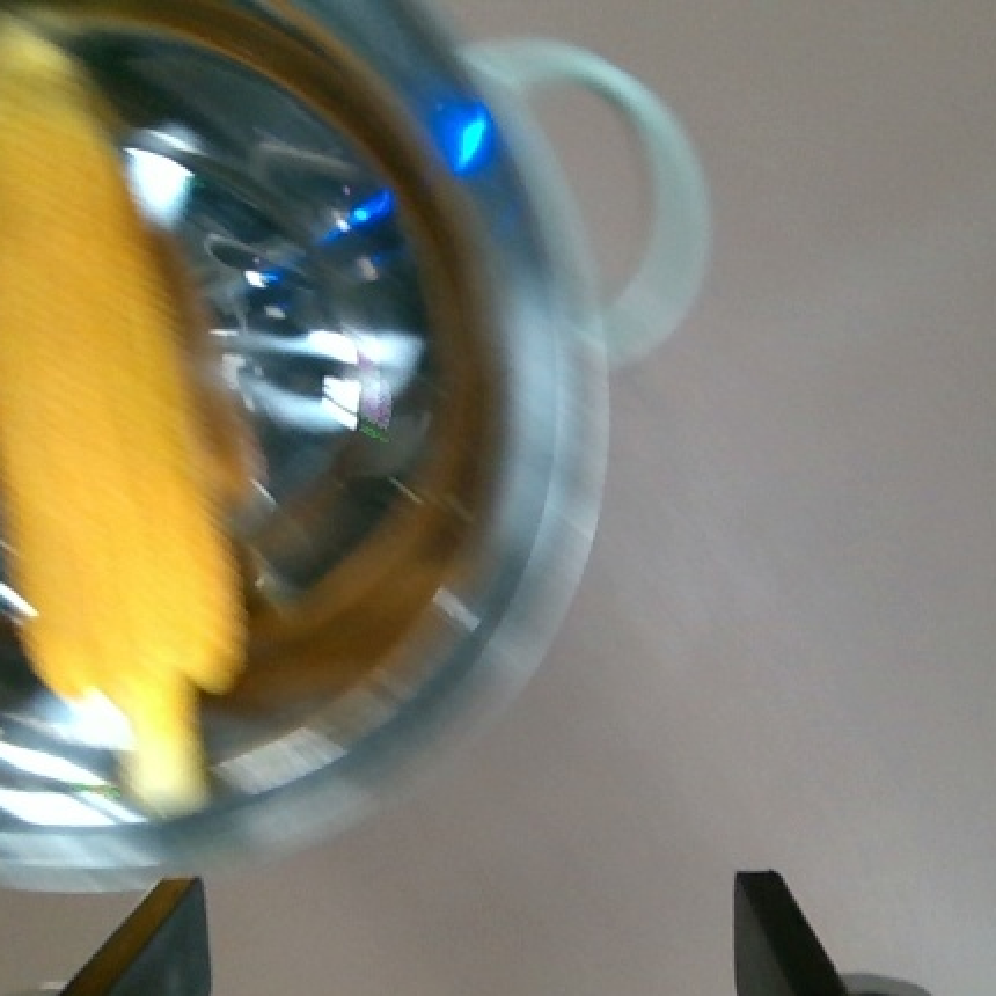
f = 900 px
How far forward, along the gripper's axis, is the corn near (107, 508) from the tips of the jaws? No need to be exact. 7 centimeters
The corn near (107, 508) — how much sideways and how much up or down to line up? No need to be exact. left: 10 centimeters; up: 7 centimeters
